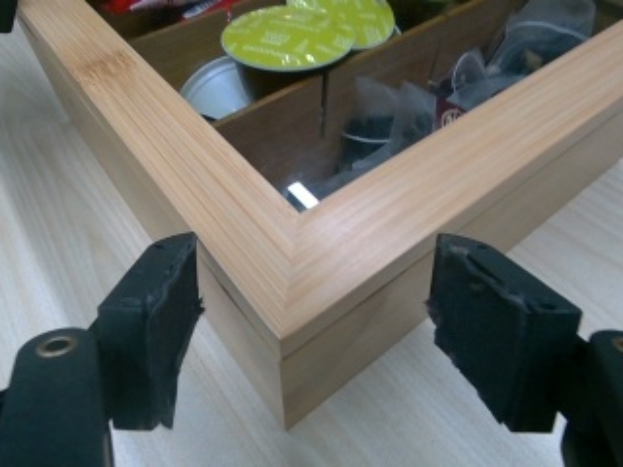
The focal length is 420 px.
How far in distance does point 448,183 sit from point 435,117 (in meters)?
0.044

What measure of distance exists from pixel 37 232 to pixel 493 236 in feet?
0.688

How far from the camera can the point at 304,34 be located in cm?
16.5

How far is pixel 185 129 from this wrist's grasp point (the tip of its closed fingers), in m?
0.053

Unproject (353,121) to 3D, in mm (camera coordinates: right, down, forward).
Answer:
(18, -49, 189)

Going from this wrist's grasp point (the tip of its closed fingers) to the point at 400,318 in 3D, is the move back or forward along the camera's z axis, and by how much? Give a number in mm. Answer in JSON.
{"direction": "forward", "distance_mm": 33}

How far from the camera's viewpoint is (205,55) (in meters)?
0.196

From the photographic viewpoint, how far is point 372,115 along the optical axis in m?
0.185

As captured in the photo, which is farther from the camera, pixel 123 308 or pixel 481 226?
pixel 481 226

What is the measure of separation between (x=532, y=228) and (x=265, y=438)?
0.153m

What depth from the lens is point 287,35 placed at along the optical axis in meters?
0.164

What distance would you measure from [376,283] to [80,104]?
13.6 cm

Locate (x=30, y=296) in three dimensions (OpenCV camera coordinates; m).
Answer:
(-0.129, 0.029, 0.183)

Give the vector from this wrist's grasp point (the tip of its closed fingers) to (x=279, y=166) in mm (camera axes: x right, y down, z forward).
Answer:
(-14, -35, 66)

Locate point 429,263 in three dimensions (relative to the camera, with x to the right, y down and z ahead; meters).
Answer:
(0.028, 0.007, 0.103)

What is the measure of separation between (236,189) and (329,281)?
3.5 centimetres

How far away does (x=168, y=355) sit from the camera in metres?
0.073

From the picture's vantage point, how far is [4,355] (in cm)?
16.7

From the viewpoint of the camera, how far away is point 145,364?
65 mm

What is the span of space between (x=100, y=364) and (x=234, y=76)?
15.9 centimetres

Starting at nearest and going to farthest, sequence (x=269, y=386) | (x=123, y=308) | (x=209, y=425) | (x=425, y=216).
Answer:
(x=123, y=308)
(x=425, y=216)
(x=269, y=386)
(x=209, y=425)

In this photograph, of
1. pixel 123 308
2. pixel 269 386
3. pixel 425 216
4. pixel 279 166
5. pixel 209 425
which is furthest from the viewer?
pixel 279 166

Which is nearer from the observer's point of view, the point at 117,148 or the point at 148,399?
the point at 148,399

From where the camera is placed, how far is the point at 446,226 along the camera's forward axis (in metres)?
0.108

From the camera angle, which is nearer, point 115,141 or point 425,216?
point 425,216

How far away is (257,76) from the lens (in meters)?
0.163

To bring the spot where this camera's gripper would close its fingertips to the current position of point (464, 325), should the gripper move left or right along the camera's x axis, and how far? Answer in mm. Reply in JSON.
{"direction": "right", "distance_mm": 29}
